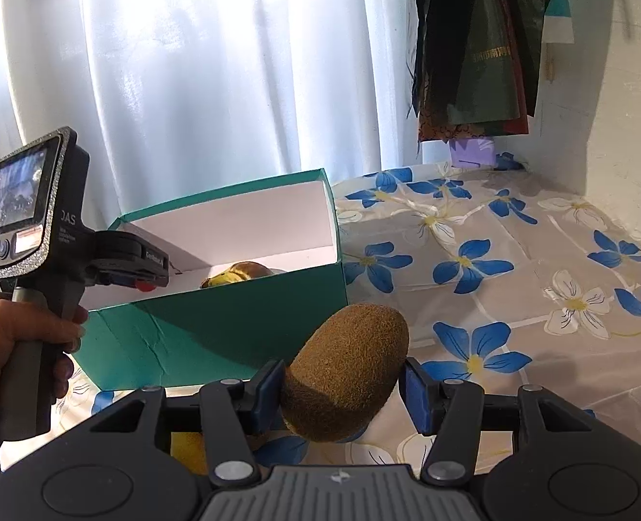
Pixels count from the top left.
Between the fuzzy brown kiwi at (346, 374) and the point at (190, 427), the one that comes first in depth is the point at (190, 427).
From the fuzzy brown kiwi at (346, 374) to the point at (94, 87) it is 59.8 centimeters.
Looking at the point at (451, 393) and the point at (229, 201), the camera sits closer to the point at (451, 393).
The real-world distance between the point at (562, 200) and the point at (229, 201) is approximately 51.3 centimeters.
